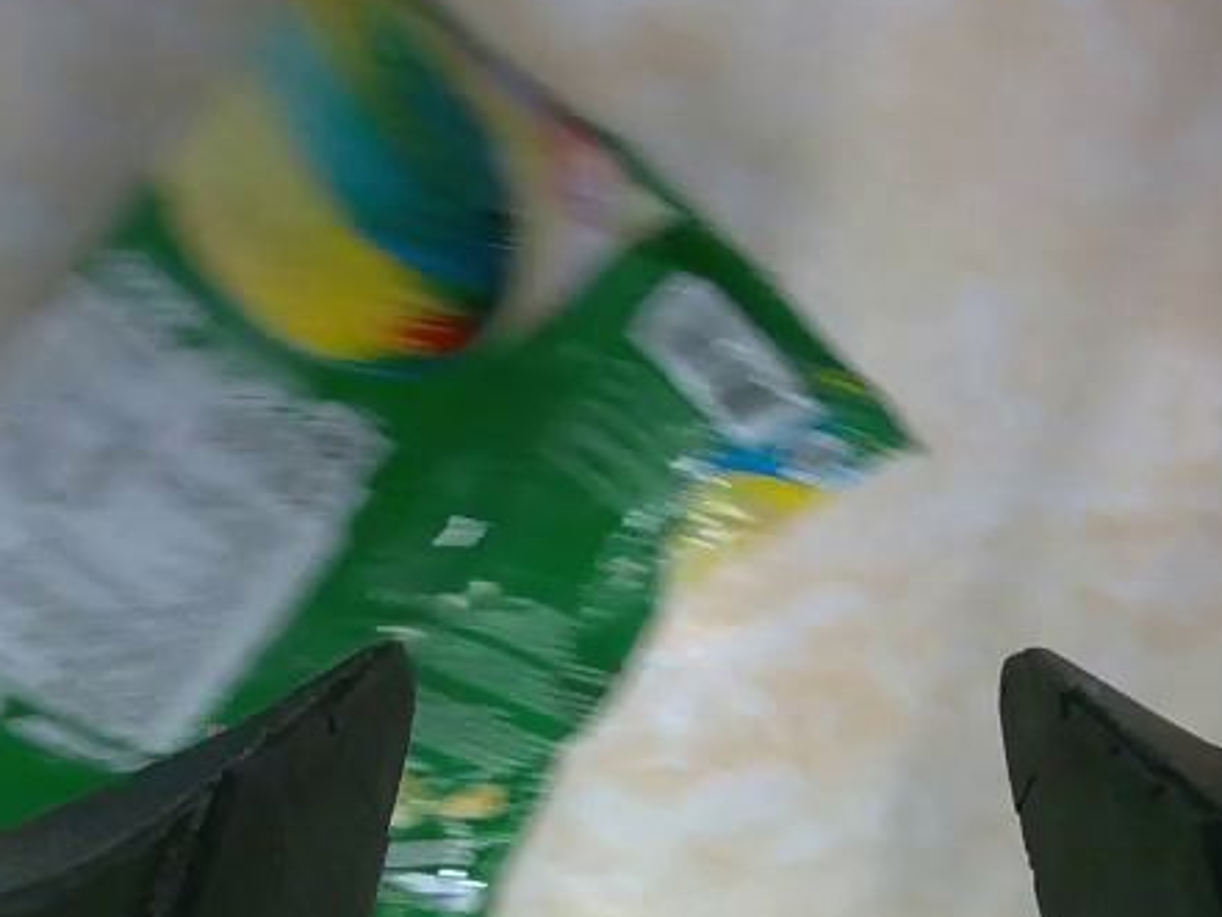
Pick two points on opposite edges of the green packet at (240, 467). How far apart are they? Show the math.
Physical span ~ 11.5 cm
Opposite edges: (42, 306), (568, 735)
Apparent span = sqrt((568 - 42)**2 + (735 - 306)**2) = 679 px
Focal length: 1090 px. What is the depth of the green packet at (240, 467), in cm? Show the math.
Distance from the camera = focal length * physical span / apparent span = 1090 * 11.5 / 679 = 18.5 cm
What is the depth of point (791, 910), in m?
0.289
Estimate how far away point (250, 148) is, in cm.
16.0
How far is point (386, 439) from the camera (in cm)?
17.3
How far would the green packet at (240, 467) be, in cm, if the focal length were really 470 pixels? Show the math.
Distance from the camera = focal length * physical span / apparent span = 470 * 11.5 / 679 = 8.0 cm
